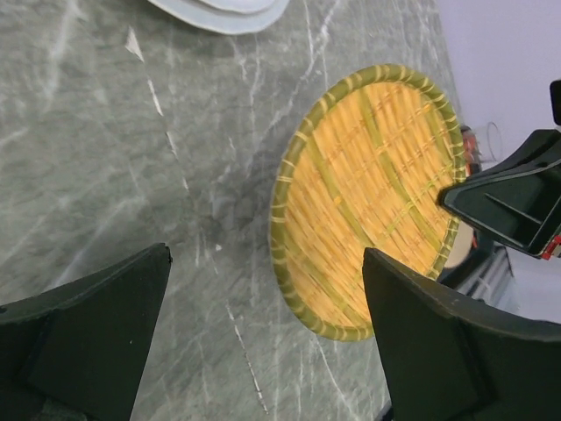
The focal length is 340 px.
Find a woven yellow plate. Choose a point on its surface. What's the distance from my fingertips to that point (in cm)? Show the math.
Where the fingertips would meet: at (265, 253), depth: about 14.9 cm
Woven yellow plate: at (371, 157), depth: about 22.1 cm
Forward = object depth - fingertip depth = 22.1 - 14.9 = 7.2 cm
Right of the fingertips: about 6.5 cm
Down from the fingertips: about -5.3 cm
Distance = sqrt(forward^2 + right^2 + down^2) = sqrt(7.2^2 + 6.5^2 + (-5.3)^2) = 11.1 cm
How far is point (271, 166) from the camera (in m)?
0.321
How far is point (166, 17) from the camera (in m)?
0.266
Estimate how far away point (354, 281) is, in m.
0.231
